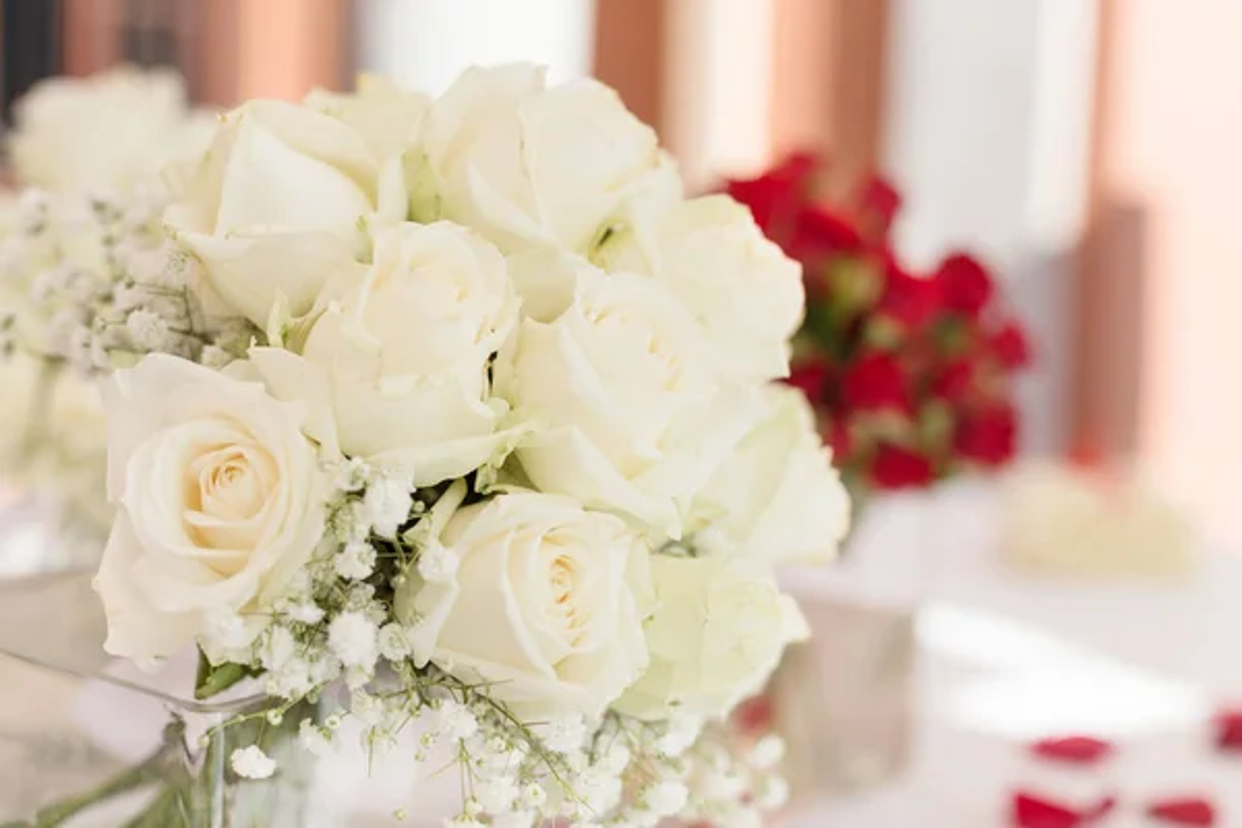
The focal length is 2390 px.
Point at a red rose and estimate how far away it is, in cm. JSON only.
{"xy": [777, 193], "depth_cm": 130.0}
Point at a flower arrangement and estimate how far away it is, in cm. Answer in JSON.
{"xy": [893, 338], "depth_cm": 131.1}
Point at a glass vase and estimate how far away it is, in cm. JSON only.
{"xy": [855, 653], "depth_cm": 120.8}
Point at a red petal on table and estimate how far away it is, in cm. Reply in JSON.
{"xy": [1073, 750], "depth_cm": 120.0}
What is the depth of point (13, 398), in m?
1.18
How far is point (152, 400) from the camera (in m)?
0.84
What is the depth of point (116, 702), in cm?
90.3
